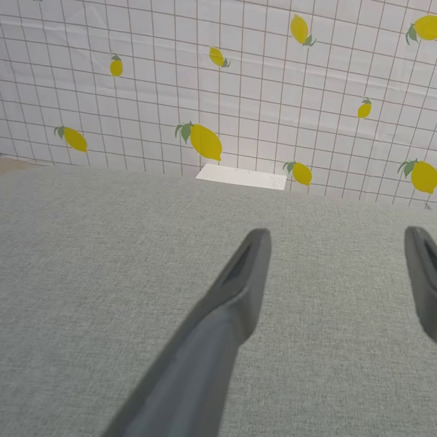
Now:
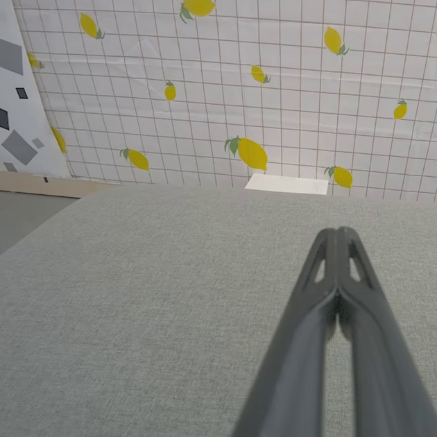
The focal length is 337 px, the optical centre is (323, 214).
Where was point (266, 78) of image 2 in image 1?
[225, 62]
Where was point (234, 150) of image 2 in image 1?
[186, 137]
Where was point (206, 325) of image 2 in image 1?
[129, 337]
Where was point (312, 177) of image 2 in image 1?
[270, 172]
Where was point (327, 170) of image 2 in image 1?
[286, 165]
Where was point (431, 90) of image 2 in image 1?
[396, 91]
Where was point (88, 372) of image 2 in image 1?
out of view
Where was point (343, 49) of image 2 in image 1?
[309, 40]
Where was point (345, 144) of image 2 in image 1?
[306, 140]
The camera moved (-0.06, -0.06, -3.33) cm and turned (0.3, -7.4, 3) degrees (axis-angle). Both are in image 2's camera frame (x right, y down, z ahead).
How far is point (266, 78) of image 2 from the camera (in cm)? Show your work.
Same point in image 1: (225, 62)
Lens distortion: small
With the camera's turn undone = (225, 62) rotated by (-0.3, 7.4, -3) degrees = (263, 73)
Parallax in y = 73 - 78 = -5 px, too small to triangulate
Depth ≈ 84.5 cm
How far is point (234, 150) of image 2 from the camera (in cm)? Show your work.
Same point in image 1: (186, 137)
Lens distortion: small
With the camera's turn undone = (186, 137) rotated by (-0.3, 7.4, -3) degrees = (231, 148)
Parallax in x = 231 - 234 = -3 px, too small to triangulate
Depth ≈ 95.6 cm
